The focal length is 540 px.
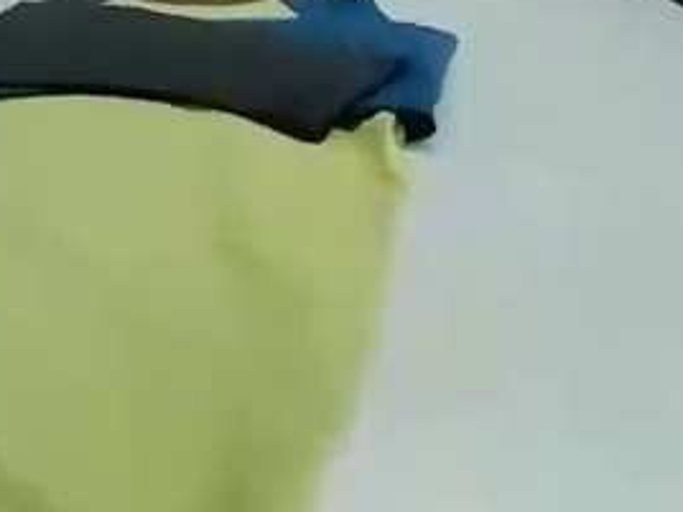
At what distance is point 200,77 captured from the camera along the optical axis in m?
0.27

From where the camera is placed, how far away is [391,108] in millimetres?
252

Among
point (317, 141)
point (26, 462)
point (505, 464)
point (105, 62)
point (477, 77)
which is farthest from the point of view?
point (477, 77)

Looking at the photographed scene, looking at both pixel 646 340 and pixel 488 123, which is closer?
pixel 646 340

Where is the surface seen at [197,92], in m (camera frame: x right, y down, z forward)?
(-0.065, -0.084, 0.254)

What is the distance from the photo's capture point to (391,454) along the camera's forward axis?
14.6 cm

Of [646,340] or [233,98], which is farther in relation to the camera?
[233,98]

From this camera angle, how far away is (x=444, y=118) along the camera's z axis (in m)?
0.28

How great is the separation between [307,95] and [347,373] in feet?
0.49

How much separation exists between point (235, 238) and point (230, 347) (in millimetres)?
47

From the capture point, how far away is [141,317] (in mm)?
163

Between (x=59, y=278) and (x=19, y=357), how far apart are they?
34 millimetres

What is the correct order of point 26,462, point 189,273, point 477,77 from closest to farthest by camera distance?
point 26,462
point 189,273
point 477,77

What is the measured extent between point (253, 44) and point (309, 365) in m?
0.22

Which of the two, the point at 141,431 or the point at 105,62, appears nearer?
the point at 141,431

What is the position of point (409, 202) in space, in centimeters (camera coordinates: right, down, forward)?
(2.8, -2.3, 22.1)

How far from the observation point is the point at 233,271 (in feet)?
0.59

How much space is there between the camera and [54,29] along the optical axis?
1.056ft

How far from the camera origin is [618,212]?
0.25 metres

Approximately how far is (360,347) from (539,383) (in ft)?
0.21

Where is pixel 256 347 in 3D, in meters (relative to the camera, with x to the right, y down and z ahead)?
(-0.026, 0.028, 0.161)

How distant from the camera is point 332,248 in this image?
0.19 meters

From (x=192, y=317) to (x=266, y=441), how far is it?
0.05 metres
